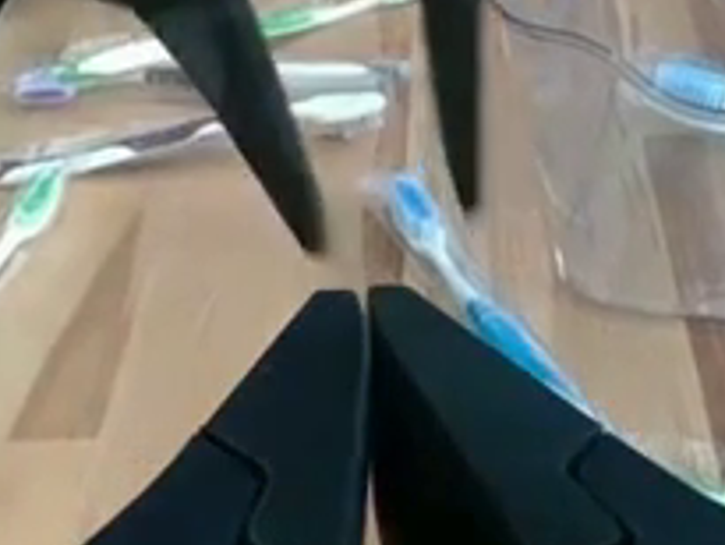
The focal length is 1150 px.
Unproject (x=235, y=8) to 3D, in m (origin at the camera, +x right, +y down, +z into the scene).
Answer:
(-0.025, -0.052, 0.223)

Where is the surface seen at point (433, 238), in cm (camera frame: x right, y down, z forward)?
(2.3, -1.2, 39.3)

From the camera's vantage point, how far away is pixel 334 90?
471mm

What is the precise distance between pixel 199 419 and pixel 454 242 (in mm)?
107

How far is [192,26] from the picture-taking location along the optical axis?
220 millimetres

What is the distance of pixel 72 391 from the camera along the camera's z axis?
14.75 inches

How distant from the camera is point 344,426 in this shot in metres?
0.076

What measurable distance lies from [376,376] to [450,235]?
0.317m

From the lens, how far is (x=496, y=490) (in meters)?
0.069

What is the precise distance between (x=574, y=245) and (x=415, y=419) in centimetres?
31.5

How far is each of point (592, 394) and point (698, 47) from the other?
188mm

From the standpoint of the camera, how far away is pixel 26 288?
1.365 ft

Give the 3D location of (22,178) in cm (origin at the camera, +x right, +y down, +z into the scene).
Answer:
(-14.1, -3.9, 46.4)

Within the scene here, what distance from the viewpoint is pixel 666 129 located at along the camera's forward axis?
16.96 inches

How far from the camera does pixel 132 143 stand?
46.5cm

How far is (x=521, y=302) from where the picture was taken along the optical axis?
1.228 ft
